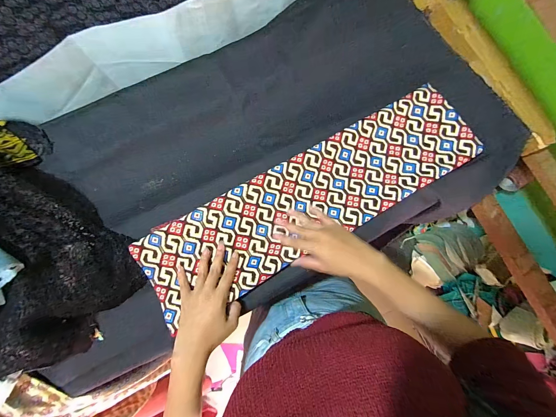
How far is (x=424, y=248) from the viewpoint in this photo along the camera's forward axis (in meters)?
0.678

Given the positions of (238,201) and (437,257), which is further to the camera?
(437,257)

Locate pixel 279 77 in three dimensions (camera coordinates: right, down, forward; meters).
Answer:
(0.002, -0.256, 0.502)

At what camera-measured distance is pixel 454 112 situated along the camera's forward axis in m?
0.458

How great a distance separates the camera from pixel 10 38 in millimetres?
486

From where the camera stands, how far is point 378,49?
510 millimetres

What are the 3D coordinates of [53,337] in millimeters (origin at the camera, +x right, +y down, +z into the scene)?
(-307, 177, 348)

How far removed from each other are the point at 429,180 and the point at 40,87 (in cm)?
84.1

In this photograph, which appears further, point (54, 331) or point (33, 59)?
point (33, 59)

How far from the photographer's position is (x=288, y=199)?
17.65 inches

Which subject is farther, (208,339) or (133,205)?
(133,205)

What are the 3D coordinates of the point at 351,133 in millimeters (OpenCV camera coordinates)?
(130, -134, 459)

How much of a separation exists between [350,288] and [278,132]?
1.264ft

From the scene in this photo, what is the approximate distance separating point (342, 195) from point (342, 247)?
0.101 m

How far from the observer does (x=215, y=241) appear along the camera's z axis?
42.7cm

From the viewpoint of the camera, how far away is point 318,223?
1.411ft

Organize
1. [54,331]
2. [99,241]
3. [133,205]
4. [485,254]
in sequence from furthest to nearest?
[485,254]
[133,205]
[99,241]
[54,331]

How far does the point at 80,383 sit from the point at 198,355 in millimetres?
226

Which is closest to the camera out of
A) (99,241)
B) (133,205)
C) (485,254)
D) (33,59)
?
(99,241)

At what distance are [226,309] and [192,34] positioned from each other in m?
0.660

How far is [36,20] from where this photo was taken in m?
0.491

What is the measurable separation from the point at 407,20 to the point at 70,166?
2.320 ft

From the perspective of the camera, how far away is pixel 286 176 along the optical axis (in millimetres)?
443
